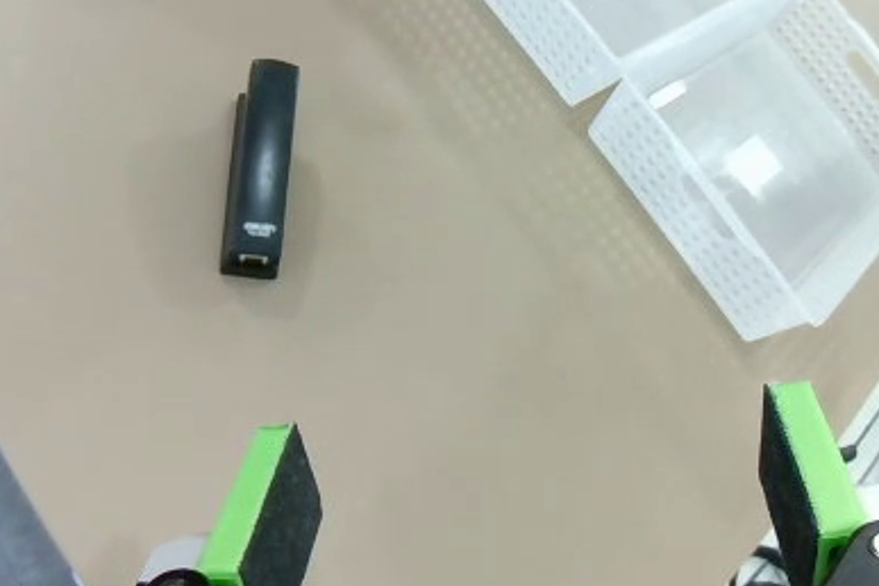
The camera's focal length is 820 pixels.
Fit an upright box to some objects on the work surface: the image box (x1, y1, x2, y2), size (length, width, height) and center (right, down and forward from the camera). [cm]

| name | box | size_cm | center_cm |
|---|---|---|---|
| black stapler | [220, 59, 300, 279] | [11.4, 3.3, 6.0] | [-10.2, -6.2, 44.9] |

